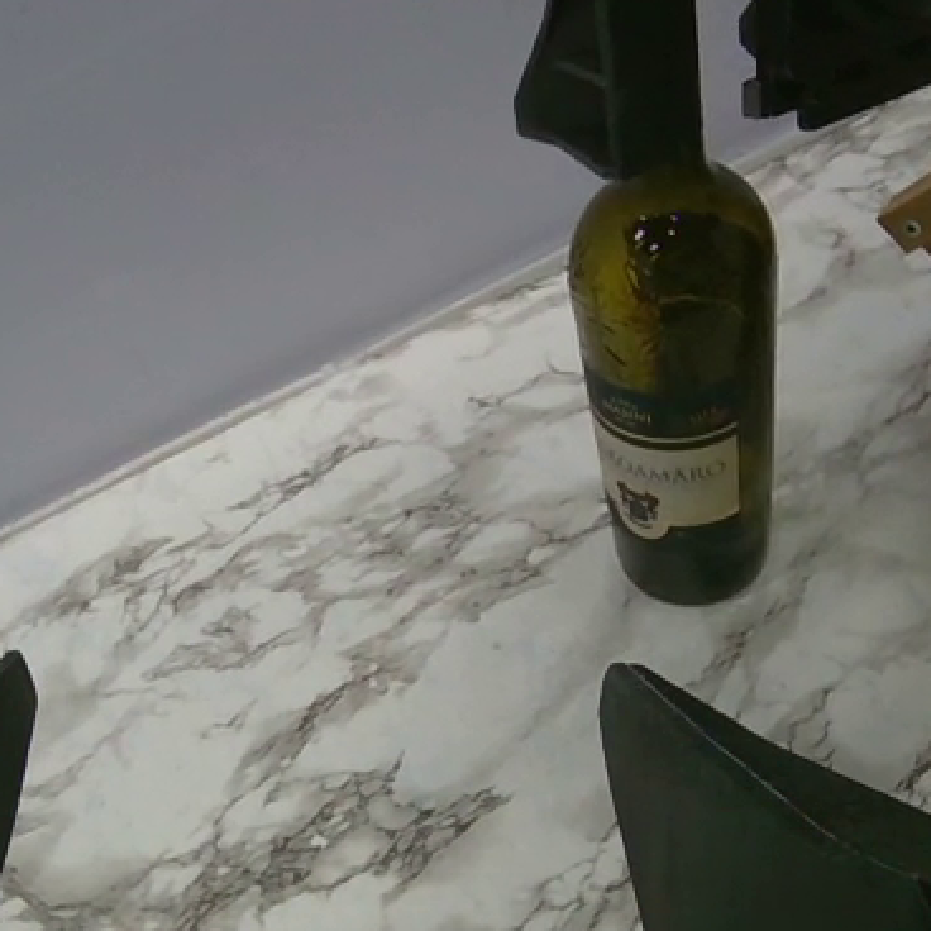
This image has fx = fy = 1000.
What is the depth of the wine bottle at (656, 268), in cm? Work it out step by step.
Physical span ≈ 7.1 cm
Edge pixels: (571, 288), (773, 242)
Span in pixels = √((773 − 571)² + (288 − 242)²) = 207 px
Depth = focal length × physical span ÷ span in pixels = 1000 × 7.1 ÷ 207 = 34.3 cm
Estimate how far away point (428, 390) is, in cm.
63.3
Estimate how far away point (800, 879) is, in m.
0.085
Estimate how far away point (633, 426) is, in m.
0.394
